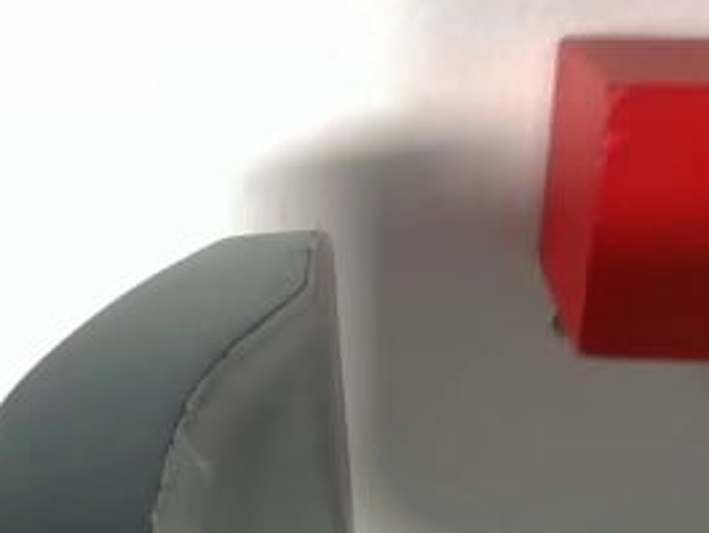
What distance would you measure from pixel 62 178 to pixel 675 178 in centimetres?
10.3

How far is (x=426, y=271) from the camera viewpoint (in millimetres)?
189

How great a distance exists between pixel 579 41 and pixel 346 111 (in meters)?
0.039

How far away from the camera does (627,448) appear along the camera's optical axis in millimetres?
200

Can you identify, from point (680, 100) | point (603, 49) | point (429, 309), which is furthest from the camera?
point (429, 309)

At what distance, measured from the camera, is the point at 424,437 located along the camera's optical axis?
0.200 meters

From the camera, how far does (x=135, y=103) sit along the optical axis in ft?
0.587

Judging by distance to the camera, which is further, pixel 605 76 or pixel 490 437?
pixel 490 437

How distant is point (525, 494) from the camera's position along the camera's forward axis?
20.4 cm

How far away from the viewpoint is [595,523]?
0.678 feet

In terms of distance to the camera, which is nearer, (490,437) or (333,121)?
(333,121)

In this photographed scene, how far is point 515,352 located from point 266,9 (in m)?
0.075

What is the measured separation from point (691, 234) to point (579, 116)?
0.081 feet

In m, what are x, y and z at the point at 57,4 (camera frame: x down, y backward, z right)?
(-0.043, -0.173, -0.049)

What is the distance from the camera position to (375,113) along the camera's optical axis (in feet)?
0.587

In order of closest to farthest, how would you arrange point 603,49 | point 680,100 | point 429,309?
point 680,100 < point 603,49 < point 429,309

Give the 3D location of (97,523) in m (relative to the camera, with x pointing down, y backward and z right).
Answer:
(0.020, -0.079, -0.020)

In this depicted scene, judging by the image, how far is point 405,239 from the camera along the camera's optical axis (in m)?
0.187

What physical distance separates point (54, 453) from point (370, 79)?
0.345ft

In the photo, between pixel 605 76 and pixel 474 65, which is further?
pixel 474 65

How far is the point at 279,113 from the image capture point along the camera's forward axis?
7.05 inches

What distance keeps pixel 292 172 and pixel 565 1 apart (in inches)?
2.08

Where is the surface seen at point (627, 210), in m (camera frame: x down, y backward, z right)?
(-0.008, -0.145, 0.037)
